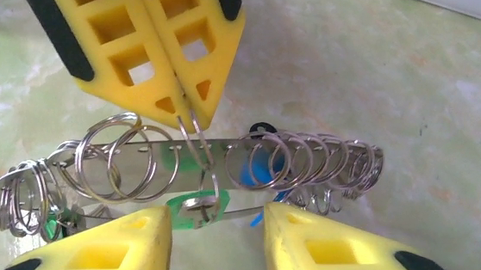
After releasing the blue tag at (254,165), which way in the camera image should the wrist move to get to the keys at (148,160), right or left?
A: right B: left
B: left
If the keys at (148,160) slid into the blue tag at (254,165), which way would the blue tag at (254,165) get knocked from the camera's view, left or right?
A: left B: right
B: right
